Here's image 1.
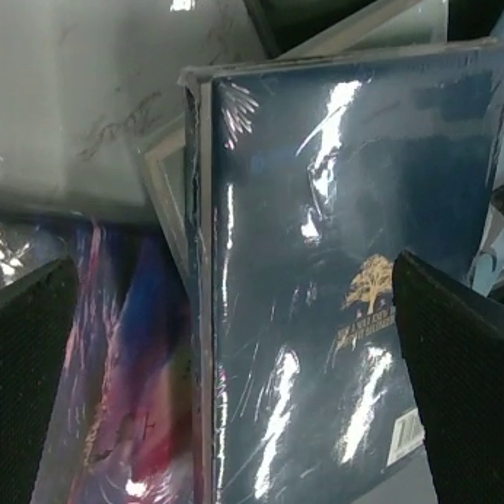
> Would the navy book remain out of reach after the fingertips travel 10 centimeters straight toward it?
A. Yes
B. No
B
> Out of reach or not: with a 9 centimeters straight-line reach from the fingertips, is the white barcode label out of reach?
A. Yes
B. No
A
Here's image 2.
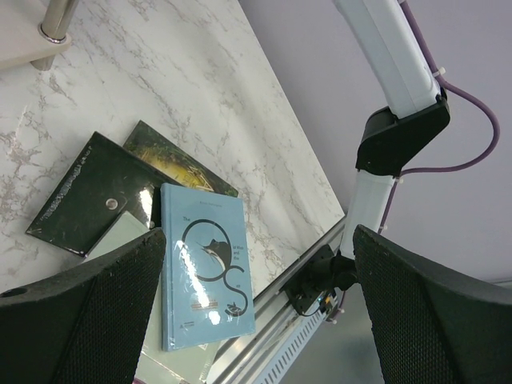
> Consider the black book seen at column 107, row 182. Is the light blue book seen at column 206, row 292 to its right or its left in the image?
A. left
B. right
B
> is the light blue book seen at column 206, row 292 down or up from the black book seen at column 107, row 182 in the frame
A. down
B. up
A
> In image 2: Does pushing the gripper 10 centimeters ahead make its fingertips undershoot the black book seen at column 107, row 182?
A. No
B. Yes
B
